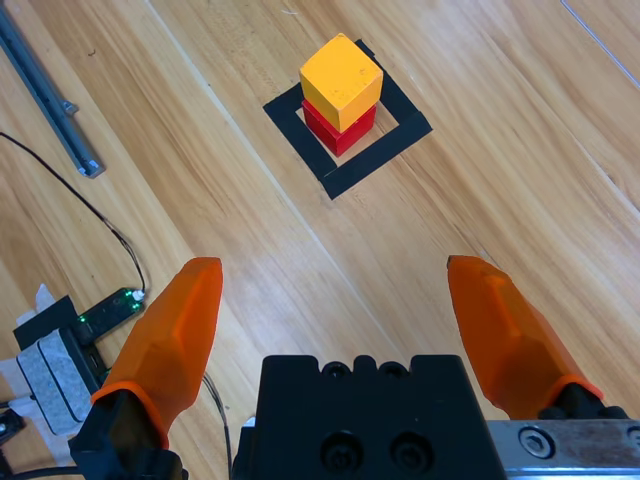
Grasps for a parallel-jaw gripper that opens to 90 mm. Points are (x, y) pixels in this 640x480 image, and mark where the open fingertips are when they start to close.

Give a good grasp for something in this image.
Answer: [[298, 56], [385, 135]]

